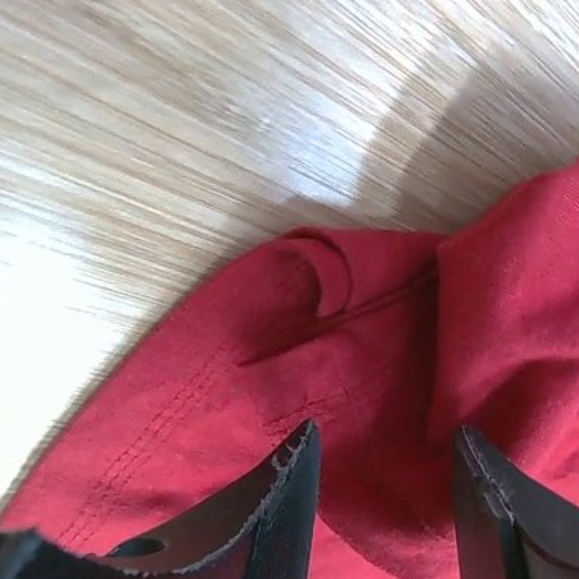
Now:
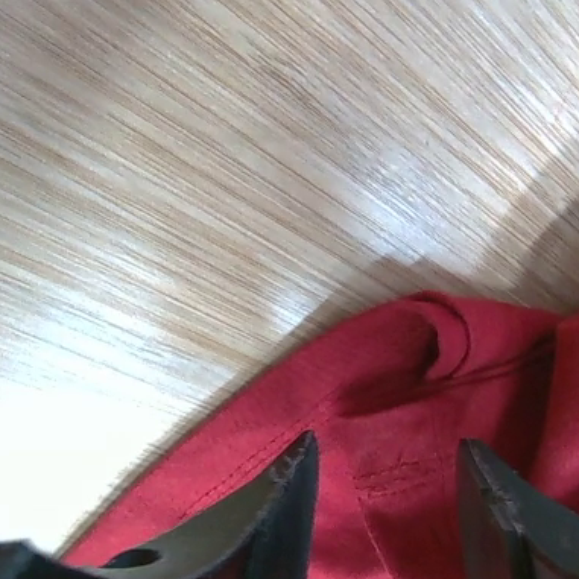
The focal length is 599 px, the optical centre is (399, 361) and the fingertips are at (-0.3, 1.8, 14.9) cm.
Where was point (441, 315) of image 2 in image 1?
[318, 250]
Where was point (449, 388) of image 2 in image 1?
[343, 322]
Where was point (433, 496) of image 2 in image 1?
[346, 431]
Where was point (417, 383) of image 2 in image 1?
[310, 322]
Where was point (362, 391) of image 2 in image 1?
[256, 337]
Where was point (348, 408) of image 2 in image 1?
[245, 355]
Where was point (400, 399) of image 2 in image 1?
[296, 339]
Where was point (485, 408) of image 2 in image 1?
[382, 337]
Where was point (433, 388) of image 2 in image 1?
[328, 324]
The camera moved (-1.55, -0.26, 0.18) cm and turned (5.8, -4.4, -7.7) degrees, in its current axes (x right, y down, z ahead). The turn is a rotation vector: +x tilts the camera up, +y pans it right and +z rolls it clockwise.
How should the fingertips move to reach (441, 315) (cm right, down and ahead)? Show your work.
In image 1: (318, 250)
Lens distortion: small
Without the rotation = (318, 250) rotated by (-5.8, 4.4, 7.7) degrees = (376, 306)
Parallax in x = 376 - 441 = -65 px
Pixels from centre = 376 - 399 = -23 px
Depth = (focal length * move right - pixels from centre * move ahead) / parallax = (599 * (-1.55) - (-23) * 0.18) / (-65) = (-928.45 - (-4.14)) / (-65) = -924.31 / (-65) = 14.2 cm
Right of the camera = (x - centre x) * depth / focal length = (441 - 399) * 14.2 / 599 = 1.0 cm
Down from the camera = (y - centre y) * depth / focal length = (315 - 361) * 14.2 / 599 = -1.1 cm
From the fingertips = (right, down, depth) - fingertips = (1.0, -1.1, 14.2) - (-0.3, 1.8, 14.9) = (1.3, -2.9, -0.7) cm
Is that point where the fingertips would close? no
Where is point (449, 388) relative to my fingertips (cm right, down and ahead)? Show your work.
In image 1: (343, 322)
Lens distortion: small
Without the rotation = (343, 322) rotated by (-5.8, 4.4, 7.7) degrees = (391, 379)
Parallax in x = 391 - 449 = -58 px
Pixels from centre = 391 - 399 = -8 px
Depth = (focal length * move right - pixels from centre * move ahead) / parallax = (599 * (-1.55) - (-8) * 0.18) / (-58) = (-928.45 - (-1.44)) / (-58) = -927.01 / (-58) = 16.0 cm
Right of the camera = (x - centre x) * depth / focal length = (449 - 399) * 16.0 / 599 = 1.3 cm
Down from the camera = (y - centre y) * depth / focal length = (388 - 361) * 16.0 / 599 = 0.7 cm
From the fingertips = (right, down, depth) - fingertips = (1.3, 0.7, 16.0) - (-0.3, 1.8, 14.9) = (1.6, -1.1, 1.1) cm
Is that point where the fingertips would close? no
